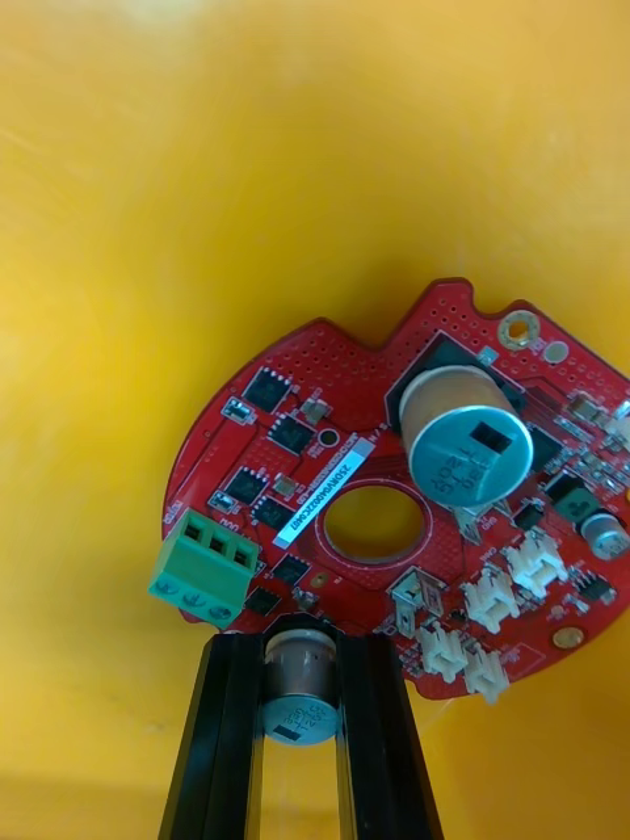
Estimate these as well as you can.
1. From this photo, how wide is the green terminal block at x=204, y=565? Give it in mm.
Best guess: 16 millimeters.
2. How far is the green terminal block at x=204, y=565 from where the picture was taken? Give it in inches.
Approximately 3 inches.
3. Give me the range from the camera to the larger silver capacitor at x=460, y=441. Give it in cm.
7 centimeters from the camera.
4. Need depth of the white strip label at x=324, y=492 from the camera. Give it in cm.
The camera is 9 centimeters from the white strip label at x=324, y=492.
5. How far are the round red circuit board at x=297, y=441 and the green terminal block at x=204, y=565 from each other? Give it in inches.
About 1 inch apart.
